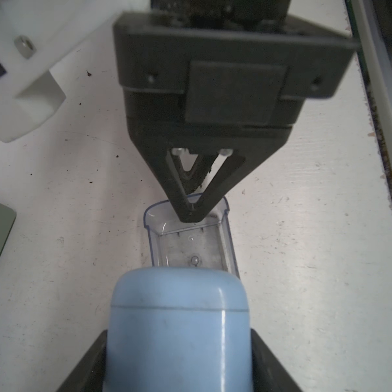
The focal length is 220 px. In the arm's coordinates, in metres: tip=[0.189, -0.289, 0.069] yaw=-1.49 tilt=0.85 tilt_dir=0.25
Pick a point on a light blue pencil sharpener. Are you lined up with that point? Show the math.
Light blue pencil sharpener: pixel (176, 297)
Spot straight below the gripper: (166, 333)
Offset right in the picture: about 0.009 m
Offset up in the picture: about 0.013 m
Picture right, in the arm's axes = (cos(yaw), sin(yaw)) = (cos(-1.49), sin(-1.49)) = (0.081, -0.997)
Picture up, in the arm's axes = (-sin(yaw), cos(yaw)) = (0.997, 0.081)
Move = offset right * picture right + offset up * picture up = 0.009 * (0.081, -0.997) + 0.013 * (0.997, 0.081) = (0.014, -0.008) m
Goal = tip + move = (0.189, -0.289) + (0.014, -0.008) = (0.203, -0.297) m
Distance to move = sqrt(0.014^2 + (-0.008)^2) = 0.016 m
Lined up (within 0.02 m)? 0.016 < 0.02, so yes
